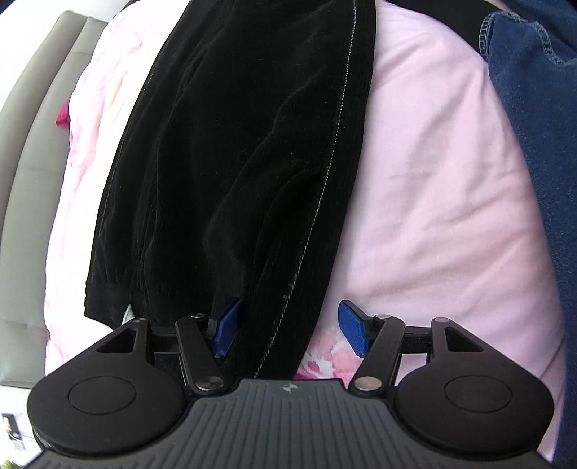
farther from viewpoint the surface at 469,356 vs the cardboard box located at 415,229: No cardboard box in this image.
